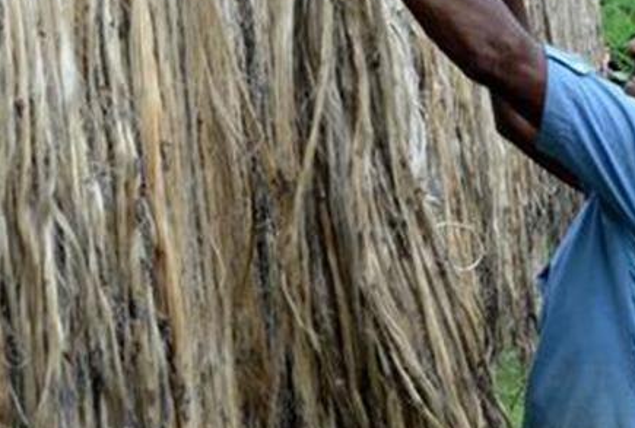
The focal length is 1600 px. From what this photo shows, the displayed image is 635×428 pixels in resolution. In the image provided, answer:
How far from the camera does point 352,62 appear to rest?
2.07 m

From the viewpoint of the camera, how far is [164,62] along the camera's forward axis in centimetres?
186

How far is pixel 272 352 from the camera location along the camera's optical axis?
82.5 inches

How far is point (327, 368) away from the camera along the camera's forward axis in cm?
208

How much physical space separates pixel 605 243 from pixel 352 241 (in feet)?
1.77

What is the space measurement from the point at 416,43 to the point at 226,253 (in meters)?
3.83

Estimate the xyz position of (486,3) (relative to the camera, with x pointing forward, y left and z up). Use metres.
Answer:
(2.08, -0.22, 0.27)

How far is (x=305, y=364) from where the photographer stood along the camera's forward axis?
208cm

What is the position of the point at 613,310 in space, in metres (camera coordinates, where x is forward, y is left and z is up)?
(2.37, -0.43, -0.14)

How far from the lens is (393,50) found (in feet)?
7.13

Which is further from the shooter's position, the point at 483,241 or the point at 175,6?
the point at 483,241

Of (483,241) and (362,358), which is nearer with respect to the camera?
(362,358)

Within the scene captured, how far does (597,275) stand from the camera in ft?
7.93

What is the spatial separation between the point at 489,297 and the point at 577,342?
5.01 meters

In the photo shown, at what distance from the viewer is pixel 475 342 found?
2.27 meters

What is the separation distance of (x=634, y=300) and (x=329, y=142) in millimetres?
587

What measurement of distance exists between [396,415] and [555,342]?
451 mm

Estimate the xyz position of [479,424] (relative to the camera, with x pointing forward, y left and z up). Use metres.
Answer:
(2.24, -0.22, -0.29)

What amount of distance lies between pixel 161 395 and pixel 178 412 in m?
0.06

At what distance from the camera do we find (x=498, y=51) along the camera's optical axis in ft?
6.94
